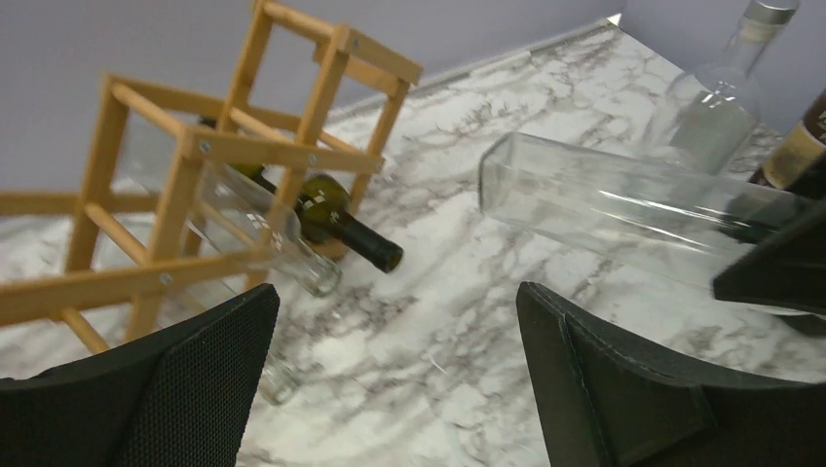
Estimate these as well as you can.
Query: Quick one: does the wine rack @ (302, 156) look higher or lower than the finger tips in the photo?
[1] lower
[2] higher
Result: [2] higher
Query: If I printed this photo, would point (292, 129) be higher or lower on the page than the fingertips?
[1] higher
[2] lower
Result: [1] higher
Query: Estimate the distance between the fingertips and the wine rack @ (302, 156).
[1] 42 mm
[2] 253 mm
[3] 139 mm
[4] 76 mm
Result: [2] 253 mm
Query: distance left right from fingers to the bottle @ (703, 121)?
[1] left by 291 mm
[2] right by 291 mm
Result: [2] right by 291 mm
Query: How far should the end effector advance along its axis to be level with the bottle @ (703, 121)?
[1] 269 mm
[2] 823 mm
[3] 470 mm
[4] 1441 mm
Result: [1] 269 mm
